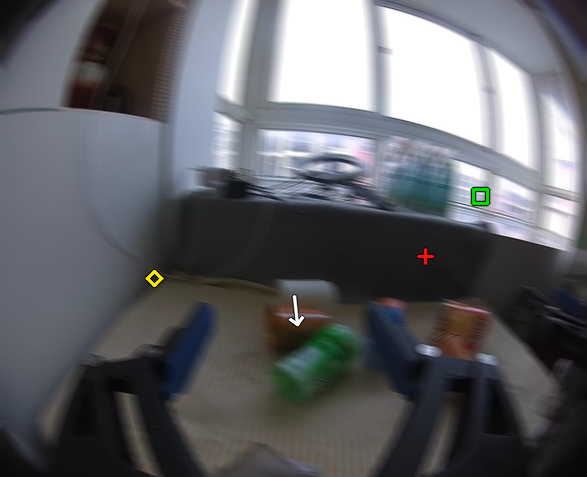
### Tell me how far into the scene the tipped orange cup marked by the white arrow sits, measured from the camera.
308 mm

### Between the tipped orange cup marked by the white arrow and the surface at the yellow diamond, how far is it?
394 mm

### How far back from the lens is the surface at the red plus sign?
475 mm

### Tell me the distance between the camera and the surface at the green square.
1097 mm

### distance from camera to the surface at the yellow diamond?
490 mm

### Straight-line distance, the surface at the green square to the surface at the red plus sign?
1198 mm

